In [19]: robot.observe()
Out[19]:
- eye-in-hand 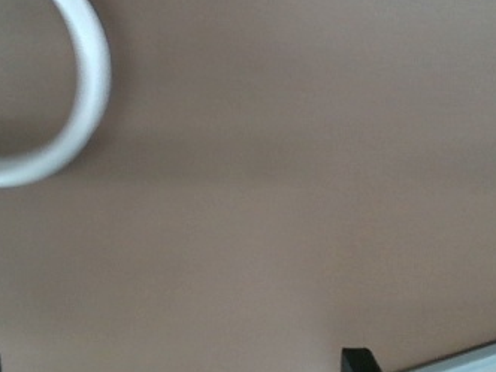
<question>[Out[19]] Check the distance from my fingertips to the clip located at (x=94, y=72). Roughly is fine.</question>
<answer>About 9 inches</answer>
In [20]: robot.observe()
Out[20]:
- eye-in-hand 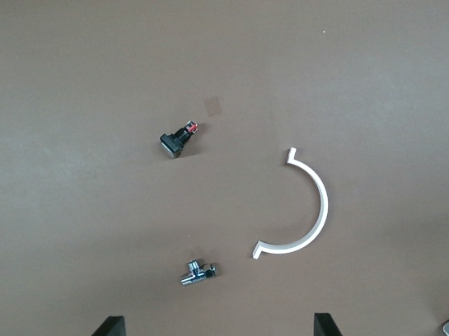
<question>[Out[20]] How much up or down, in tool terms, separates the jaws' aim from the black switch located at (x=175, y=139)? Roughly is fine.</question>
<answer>5 inches up</answer>
